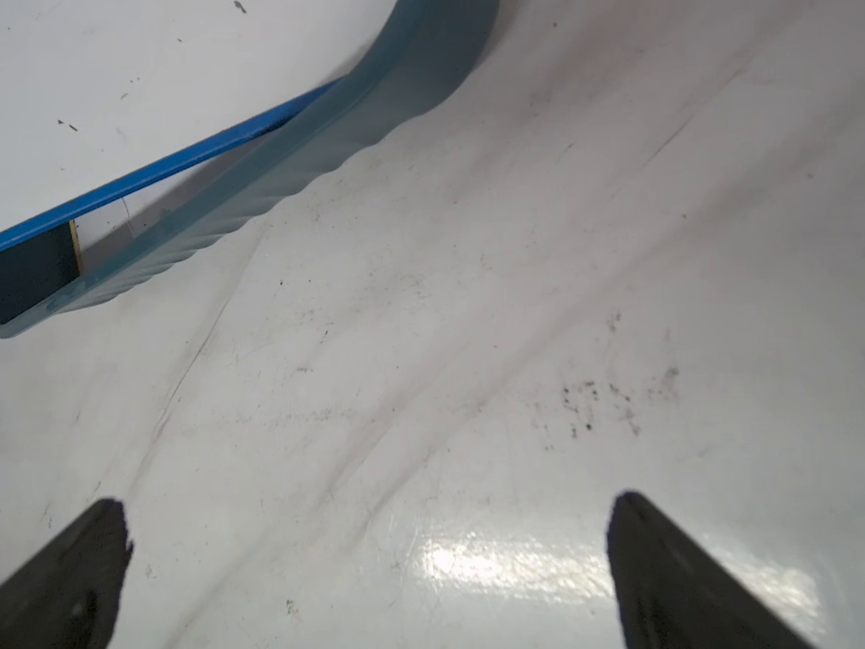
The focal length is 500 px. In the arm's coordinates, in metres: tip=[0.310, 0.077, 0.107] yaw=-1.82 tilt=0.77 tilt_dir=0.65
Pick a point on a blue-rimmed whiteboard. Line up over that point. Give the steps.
Blue-rimmed whiteboard: pixel (52, 21)
Spot straight below the gripper: (535, 409)
Error right in the image ≈ -0.161 m
Error up in the image ≈ 0.135 m
Image right, in the arm's axes = (cos(yaw), sin(yaw)) = (cos(-1.82), sin(-1.82)) = (-0.247, -0.969)
Image up, in the arm's axes = (-sin(yaw), cos(yaw)) = (0.969, -0.247)
Move = error right · image right + error up · image up = -0.161 · (-0.247, -0.969) + 0.135 · (0.969, -0.247) = (0.171, 0.123) m
Goal = tip + move = (0.310, 0.077) + (0.171, 0.123) = (0.481, 0.200) m
Distance to move = √(0.171² + 0.123²) = 0.211 m
Lined up before the move (within 0.02 m)? 0.211 ≥ 0.02, so no
